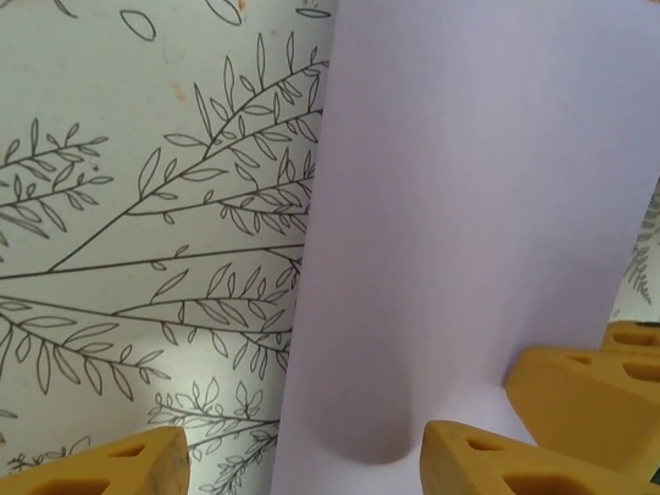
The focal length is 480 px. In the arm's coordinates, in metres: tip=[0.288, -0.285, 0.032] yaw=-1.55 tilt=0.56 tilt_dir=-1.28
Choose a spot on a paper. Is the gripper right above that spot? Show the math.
Paper: at (504, 109)
Where the gripper would land: (253, 393)
Gap right in the image ≈ 0.054 m
Gap up in the image ≈ 0.063 m
Image right, in the arm's axes = (cos(yaw), sin(yaw)) = (cos(-1.55), sin(-1.55)) = (0.021, -1.000)
Image up, in the arm's axes = (-sin(yaw), cos(yaw)) = (1.000, 0.021)
Move = gap right * image right + gap up * image up = 0.054 * (0.021, -1.000) + 0.063 * (1.000, 0.021) = (0.064, -0.053) m
Goal = tip + move = (0.288, -0.285) + (0.064, -0.053) = (0.352, -0.338) m
Distance to move = sqrt(0.064^2 + (-0.053)^2) = 0.083 m
Lined up (within 0.02 m)? 0.083 >= 0.02, so no
